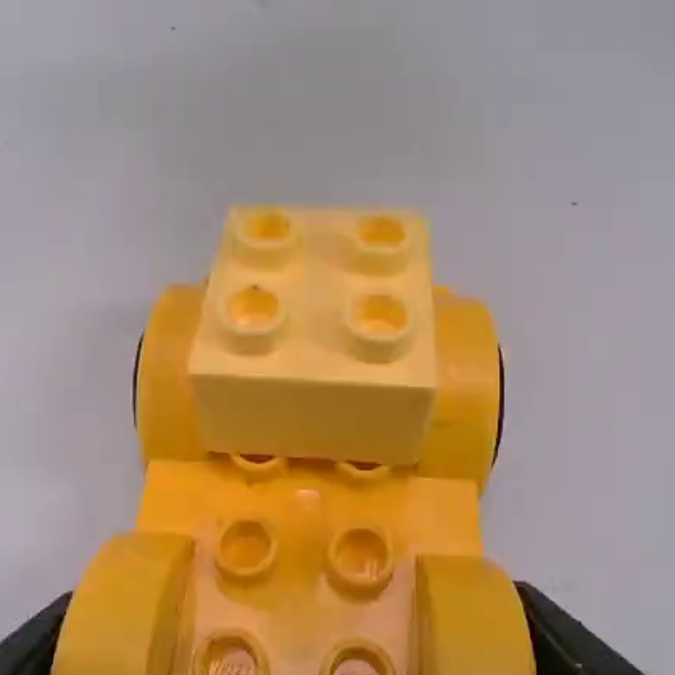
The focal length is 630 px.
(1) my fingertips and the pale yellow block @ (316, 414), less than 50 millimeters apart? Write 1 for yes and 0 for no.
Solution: 1
